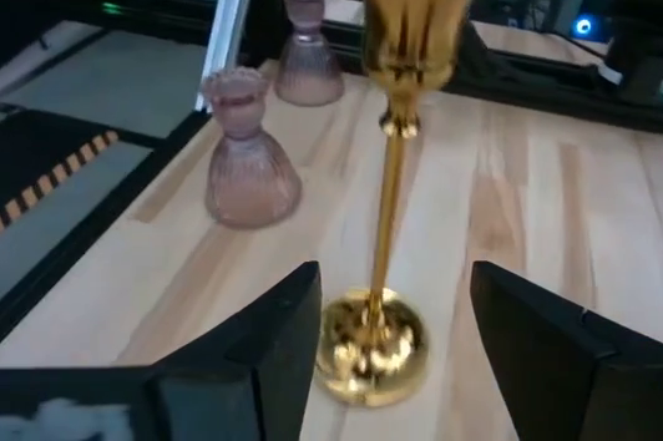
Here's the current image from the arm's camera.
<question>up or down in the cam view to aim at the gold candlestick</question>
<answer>To face the gold candlestick head-on, the arm should shift in its camera frame down.</answer>
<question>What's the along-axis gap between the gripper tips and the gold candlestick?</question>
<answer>The along-axis distance from the fingertips to the gold candlestick works out to 7.7 centimetres.</answer>
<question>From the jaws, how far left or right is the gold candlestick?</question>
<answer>Laterally, the gold candlestick lies away from the gripper tips by 0.8 centimetres left.</answer>
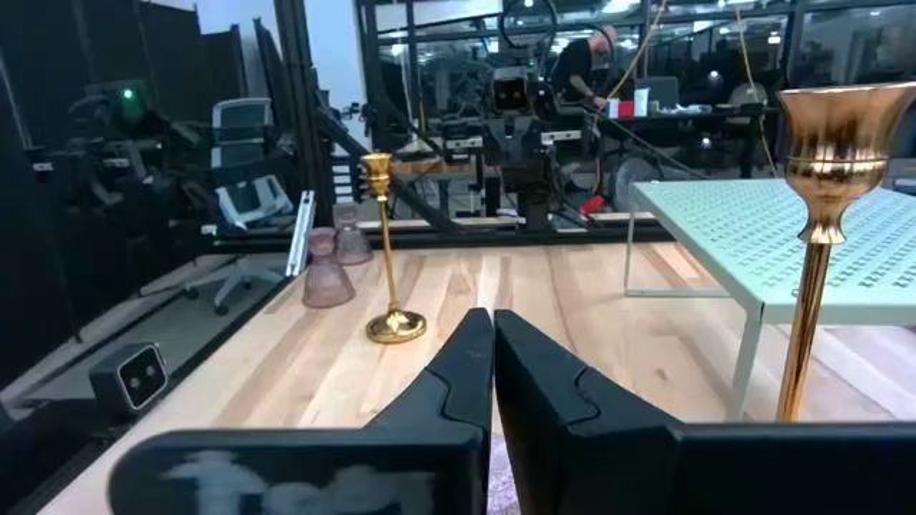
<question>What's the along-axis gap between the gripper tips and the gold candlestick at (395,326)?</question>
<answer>The along-axis distance from the fingertips to the gold candlestick at (395,326) works out to 34.8 centimetres.</answer>
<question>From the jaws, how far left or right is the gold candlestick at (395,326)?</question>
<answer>Laterally, the gold candlestick at (395,326) lies away from the gripper tips by 7.7 centimetres left.</answer>
